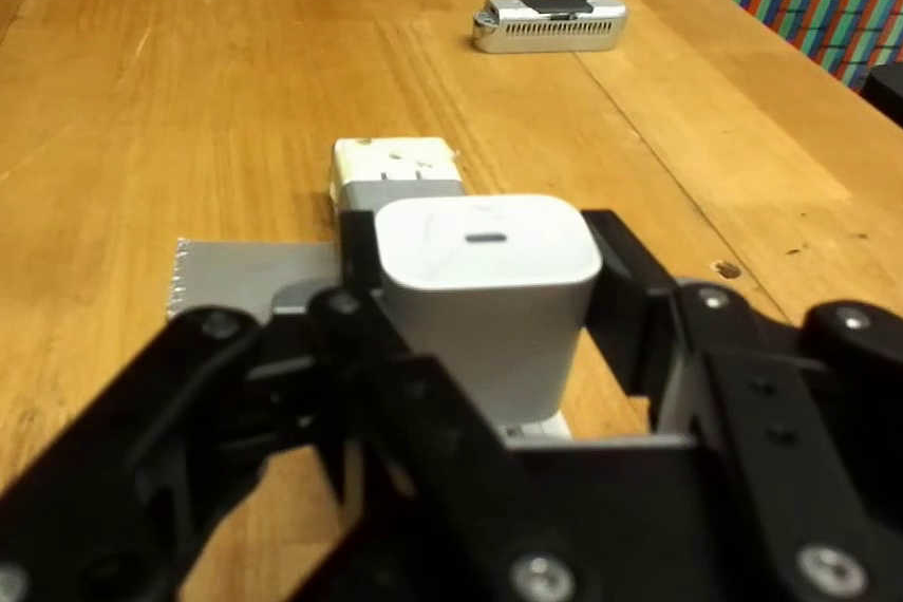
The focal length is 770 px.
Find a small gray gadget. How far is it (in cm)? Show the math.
Pixel: (530, 22)
Edge pixels: (473, 25), (625, 21)
Size in pixels = √((625 − 473)² + (25 − 21)²) = 152 px
Actual size ≈ 8.7 cm
Depth = focal length × actual size / size in pixels = 770 × 8.7 / 152 = 44.1 cm
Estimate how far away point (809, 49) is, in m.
1.029
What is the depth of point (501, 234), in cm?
15.2
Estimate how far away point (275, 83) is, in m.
0.383
